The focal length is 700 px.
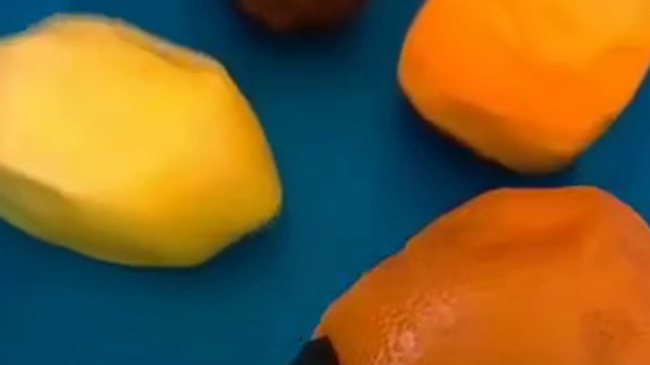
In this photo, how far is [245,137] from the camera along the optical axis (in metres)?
0.170

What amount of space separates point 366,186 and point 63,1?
98mm

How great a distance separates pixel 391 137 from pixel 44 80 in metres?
0.091

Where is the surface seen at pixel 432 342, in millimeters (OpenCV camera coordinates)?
(13, 19, 83)

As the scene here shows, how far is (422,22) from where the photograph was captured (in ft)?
0.544

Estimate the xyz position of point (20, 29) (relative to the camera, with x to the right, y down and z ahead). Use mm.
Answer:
(-82, -41, 213)

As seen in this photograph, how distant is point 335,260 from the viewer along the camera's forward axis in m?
0.196

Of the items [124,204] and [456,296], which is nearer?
[456,296]

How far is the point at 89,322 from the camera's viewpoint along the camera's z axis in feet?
0.615

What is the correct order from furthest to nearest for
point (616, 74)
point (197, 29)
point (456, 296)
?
point (197, 29)
point (616, 74)
point (456, 296)

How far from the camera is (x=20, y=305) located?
0.617ft

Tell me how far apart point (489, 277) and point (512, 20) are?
88mm

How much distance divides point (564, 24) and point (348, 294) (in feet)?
0.296

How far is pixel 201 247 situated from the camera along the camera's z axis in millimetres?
176

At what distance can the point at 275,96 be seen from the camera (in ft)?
0.688

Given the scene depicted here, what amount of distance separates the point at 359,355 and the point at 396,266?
1.4 cm

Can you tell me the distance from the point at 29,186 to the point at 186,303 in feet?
0.163

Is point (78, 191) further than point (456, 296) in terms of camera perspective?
Yes

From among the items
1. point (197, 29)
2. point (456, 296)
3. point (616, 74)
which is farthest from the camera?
point (197, 29)

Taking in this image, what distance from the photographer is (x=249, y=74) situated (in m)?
0.211

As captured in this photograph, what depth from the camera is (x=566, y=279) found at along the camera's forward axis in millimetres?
83

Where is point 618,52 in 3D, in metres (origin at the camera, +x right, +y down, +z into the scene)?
(0.066, -0.030, 0.153)

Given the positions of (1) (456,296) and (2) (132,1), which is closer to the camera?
(1) (456,296)
